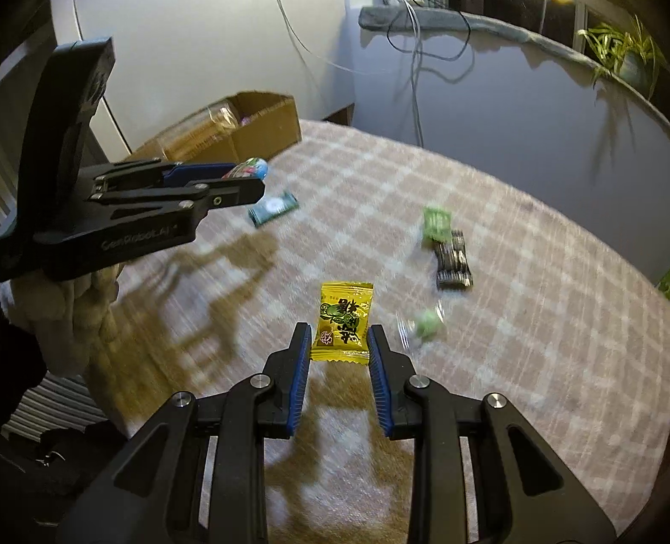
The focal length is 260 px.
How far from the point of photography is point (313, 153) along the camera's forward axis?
0.959 feet

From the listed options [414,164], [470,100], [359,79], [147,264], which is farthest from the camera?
[359,79]

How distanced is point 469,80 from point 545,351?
60.9 cm

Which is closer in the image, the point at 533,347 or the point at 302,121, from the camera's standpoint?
the point at 533,347

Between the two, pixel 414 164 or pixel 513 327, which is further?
pixel 414 164

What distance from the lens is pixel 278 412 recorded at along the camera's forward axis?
2.60 inches

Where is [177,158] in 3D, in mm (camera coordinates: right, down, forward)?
(-195, -140, 258)

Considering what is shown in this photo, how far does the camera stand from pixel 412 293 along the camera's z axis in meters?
0.18

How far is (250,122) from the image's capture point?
0.794ft

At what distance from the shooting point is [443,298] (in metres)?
0.17

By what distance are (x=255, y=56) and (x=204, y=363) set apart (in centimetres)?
54.3

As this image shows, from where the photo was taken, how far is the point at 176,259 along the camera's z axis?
8.60 inches

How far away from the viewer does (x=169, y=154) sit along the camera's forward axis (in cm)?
25.1

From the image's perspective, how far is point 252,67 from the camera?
38.6cm

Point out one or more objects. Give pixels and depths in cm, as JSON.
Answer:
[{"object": "yellow foil candy packet", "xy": [342, 322], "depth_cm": 12.1}]

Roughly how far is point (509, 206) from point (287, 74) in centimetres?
53.1

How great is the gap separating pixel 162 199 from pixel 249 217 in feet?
0.45

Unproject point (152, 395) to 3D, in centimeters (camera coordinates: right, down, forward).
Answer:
(-13.9, 9.5, 14.7)
